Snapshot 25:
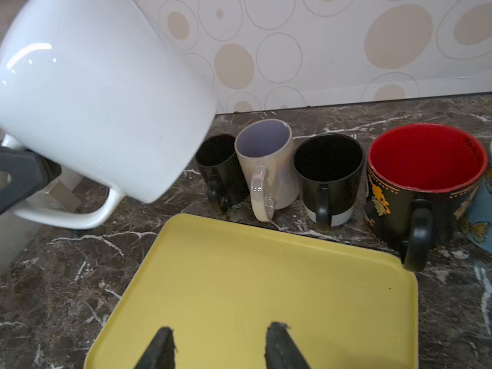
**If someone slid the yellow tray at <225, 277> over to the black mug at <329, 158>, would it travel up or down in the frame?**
up

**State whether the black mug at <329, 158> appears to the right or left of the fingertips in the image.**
right

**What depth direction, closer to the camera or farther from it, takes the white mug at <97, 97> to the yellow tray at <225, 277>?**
farther

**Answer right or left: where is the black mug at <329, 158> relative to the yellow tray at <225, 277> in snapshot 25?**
right

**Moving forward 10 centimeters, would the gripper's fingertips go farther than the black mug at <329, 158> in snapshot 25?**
no

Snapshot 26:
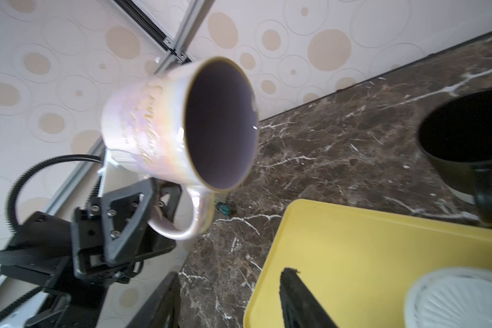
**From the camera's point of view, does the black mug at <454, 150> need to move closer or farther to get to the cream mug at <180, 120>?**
closer

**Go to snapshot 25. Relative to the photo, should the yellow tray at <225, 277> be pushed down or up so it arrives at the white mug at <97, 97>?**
up

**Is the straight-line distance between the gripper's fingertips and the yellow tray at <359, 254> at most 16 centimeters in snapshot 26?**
no

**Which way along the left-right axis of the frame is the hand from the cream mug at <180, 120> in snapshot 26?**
right

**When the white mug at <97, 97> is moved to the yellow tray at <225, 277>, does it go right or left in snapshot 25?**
right

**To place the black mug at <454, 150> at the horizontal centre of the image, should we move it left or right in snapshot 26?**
left

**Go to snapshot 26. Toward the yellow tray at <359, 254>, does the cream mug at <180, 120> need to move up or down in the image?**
down

